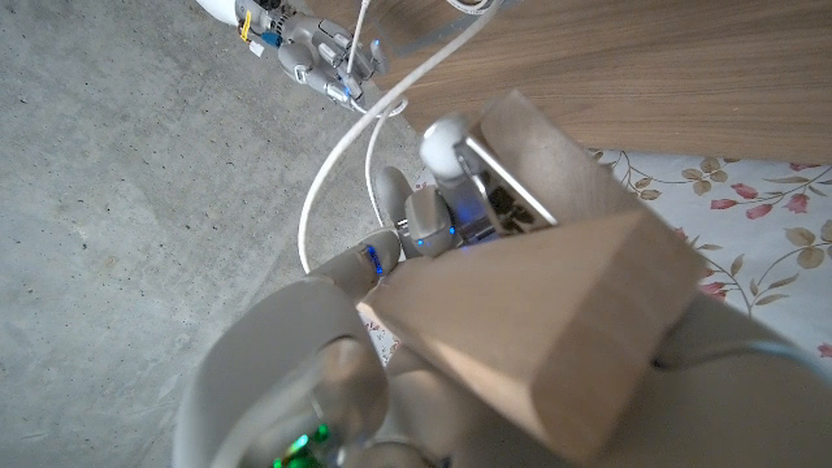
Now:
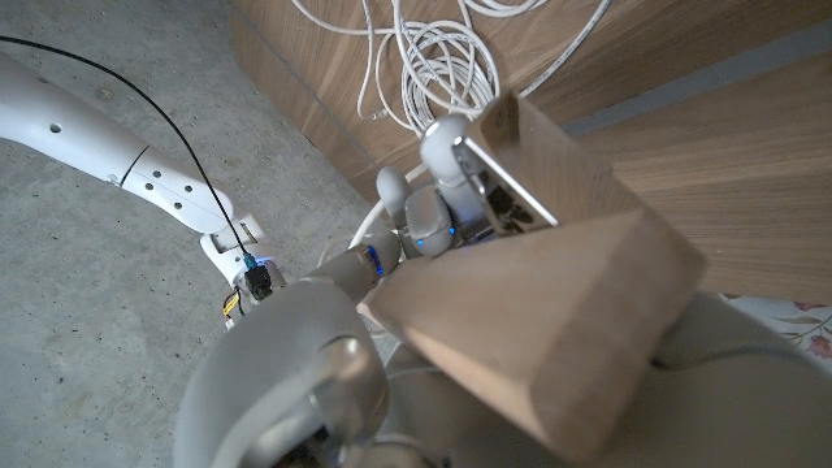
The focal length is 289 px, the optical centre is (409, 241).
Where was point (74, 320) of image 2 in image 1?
[77, 191]
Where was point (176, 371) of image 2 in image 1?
[189, 241]
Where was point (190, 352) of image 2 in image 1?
[199, 224]
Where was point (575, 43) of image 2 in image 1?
out of view
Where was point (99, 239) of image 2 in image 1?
[72, 105]
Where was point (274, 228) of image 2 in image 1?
[261, 96]
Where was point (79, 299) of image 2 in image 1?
[74, 170]
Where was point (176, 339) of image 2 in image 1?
[182, 212]
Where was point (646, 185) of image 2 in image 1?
[680, 26]
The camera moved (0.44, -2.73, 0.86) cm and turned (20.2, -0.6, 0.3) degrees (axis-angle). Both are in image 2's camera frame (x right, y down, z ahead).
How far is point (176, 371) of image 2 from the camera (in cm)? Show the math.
Same point in image 1: (189, 241)
Lens distortion: small, but non-square pixels can throw off triangulation
Estimated depth ~ 68.9 cm
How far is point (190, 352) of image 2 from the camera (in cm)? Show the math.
Same point in image 1: (199, 224)
Lens distortion: small, but non-square pixels can throw off triangulation
Estimated depth ~ 70.3 cm
